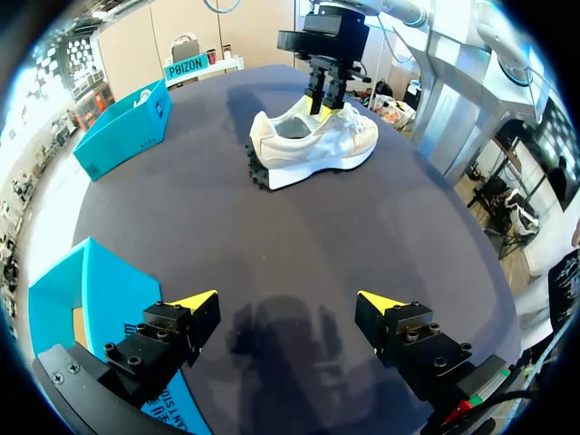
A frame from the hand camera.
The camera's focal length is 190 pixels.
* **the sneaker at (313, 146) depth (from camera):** 10.8 in
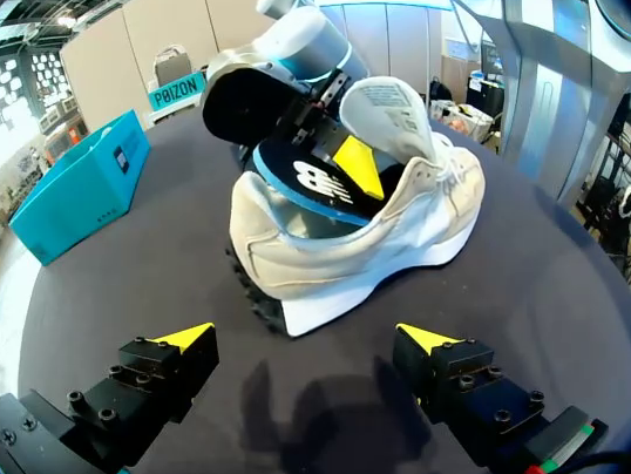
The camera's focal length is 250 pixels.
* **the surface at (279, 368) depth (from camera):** 6.9 in
